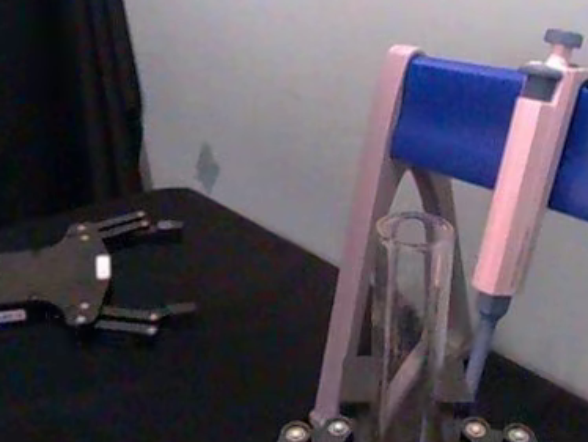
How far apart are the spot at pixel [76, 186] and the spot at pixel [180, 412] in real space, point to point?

67.1 centimetres

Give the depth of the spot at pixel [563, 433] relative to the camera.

44.0 centimetres

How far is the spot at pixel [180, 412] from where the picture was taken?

49.0 centimetres

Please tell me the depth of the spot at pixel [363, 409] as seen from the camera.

14.1 centimetres

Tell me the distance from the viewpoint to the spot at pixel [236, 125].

80.8 centimetres

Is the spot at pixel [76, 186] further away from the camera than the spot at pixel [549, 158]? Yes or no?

yes

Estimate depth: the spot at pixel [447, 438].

13.7 centimetres

